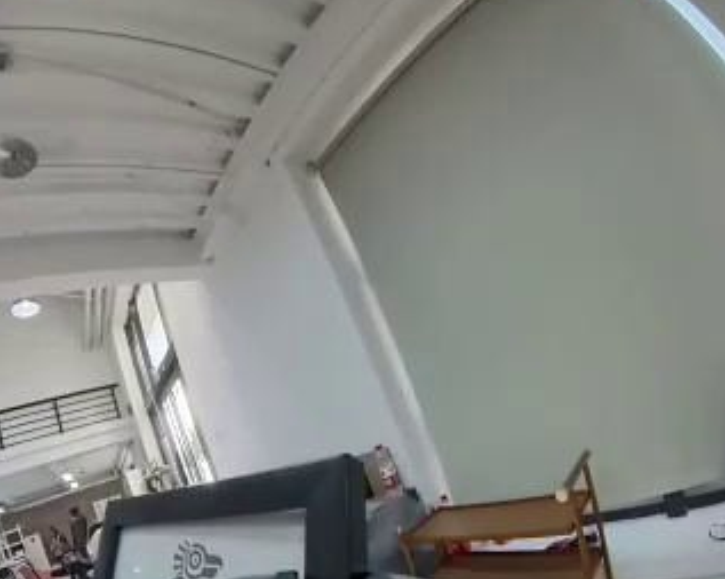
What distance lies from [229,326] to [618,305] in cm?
243.7

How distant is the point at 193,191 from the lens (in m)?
2.443

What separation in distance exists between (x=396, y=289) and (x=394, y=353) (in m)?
0.328

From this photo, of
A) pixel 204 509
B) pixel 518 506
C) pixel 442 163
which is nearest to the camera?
pixel 204 509

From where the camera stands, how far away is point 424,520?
1.250 meters

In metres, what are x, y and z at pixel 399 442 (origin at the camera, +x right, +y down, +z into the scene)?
(0.181, 0.695, 1.490)

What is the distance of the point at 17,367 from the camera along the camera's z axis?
4.981 meters

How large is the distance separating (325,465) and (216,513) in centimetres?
4.9

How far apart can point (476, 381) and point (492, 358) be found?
0.129 metres

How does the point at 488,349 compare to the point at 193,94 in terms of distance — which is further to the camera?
the point at 193,94

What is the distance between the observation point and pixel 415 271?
1743 mm

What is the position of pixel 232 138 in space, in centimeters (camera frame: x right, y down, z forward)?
(-80.6, -101.1, 221.6)

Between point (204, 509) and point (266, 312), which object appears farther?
point (266, 312)

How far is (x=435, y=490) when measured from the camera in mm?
1432

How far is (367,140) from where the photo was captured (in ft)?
6.475

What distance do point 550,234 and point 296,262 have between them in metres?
1.292

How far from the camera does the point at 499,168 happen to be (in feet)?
4.850

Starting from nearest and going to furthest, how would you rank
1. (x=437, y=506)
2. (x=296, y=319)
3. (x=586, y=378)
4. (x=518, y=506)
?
(x=518, y=506) < (x=586, y=378) < (x=437, y=506) < (x=296, y=319)

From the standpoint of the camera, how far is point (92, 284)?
2200 millimetres

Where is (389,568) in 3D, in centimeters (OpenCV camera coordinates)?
(13.1, 104.7, 103.9)

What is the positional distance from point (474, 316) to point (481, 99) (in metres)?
0.962

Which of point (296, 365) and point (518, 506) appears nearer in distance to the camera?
point (518, 506)

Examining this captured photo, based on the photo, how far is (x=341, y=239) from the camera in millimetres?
2021
